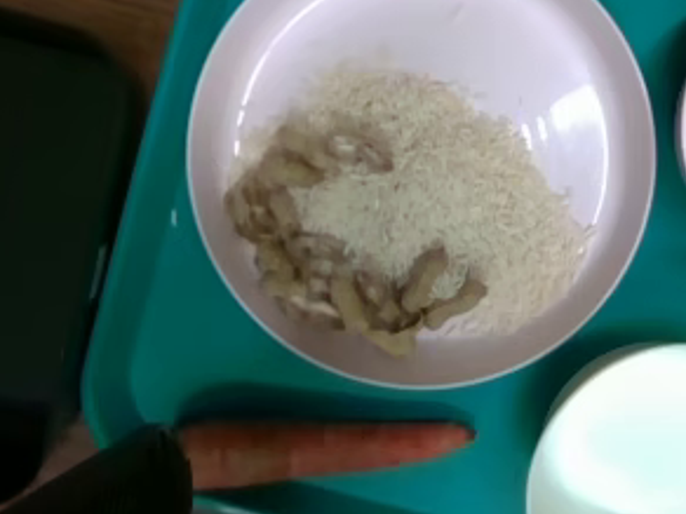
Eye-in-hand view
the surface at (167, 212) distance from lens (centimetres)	33
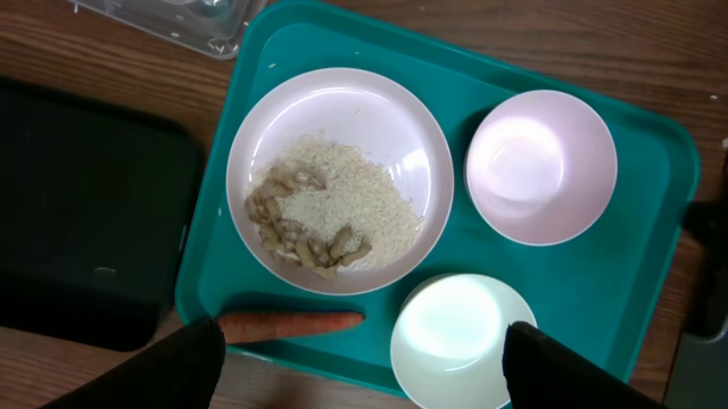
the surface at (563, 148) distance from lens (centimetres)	32
